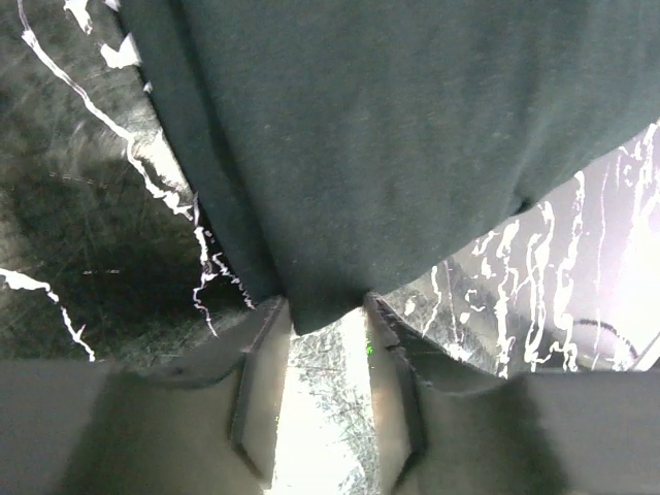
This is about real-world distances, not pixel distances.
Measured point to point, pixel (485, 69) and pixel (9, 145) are 6 in apart.
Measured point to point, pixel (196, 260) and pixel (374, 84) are 3 in apart.
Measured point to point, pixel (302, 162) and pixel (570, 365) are 13 in apart.
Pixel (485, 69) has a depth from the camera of 6 in.
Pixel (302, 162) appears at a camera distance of 5 in.
